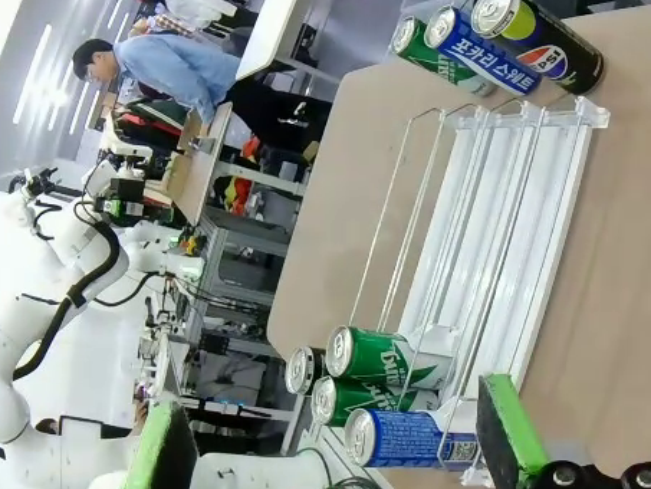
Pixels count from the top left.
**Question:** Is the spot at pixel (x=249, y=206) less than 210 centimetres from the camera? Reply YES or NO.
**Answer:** NO.

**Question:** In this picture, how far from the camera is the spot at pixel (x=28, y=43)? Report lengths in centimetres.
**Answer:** 402.6 centimetres.

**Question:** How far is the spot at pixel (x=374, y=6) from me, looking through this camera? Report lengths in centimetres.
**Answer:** That's 323.0 centimetres.

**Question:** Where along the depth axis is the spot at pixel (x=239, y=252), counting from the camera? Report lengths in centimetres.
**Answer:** Somewhere near 328.1 centimetres.

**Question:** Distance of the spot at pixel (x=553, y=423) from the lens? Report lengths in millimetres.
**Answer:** I'd estimate 415 millimetres.

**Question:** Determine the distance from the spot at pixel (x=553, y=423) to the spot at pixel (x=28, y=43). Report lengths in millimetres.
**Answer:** Just about 5071 millimetres.

